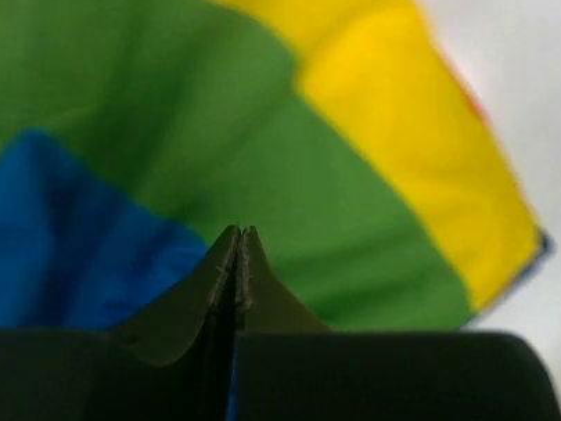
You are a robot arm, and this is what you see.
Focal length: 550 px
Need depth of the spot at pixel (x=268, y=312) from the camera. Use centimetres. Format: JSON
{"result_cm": 8.9}
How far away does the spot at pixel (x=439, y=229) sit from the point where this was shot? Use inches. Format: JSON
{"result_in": 9.3}
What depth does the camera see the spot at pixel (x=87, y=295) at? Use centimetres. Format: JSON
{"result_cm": 20.4}
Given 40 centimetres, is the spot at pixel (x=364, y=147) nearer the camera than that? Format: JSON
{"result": true}
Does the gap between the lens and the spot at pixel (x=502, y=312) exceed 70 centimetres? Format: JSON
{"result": false}
